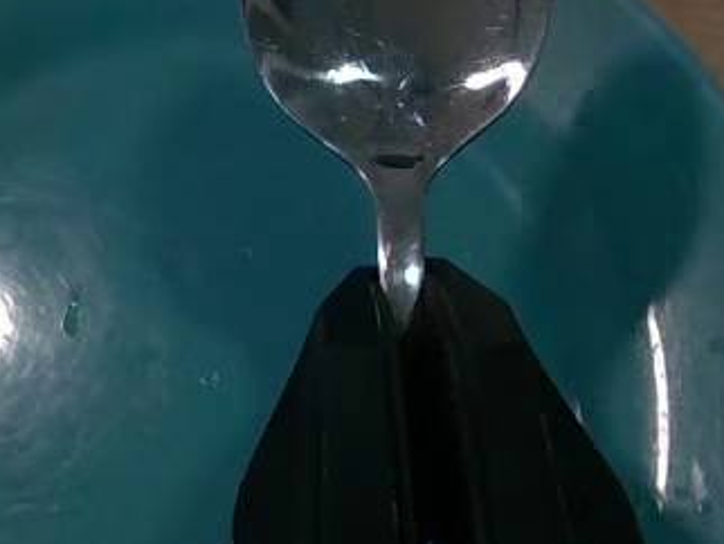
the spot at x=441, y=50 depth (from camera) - 4.5 in
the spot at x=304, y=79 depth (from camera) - 4.6 in
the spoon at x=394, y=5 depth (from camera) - 4.4 in
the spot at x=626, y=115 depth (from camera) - 5.8 in
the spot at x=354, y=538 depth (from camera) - 2.7 in
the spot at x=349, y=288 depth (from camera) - 3.9 in
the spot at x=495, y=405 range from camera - 3.1 in
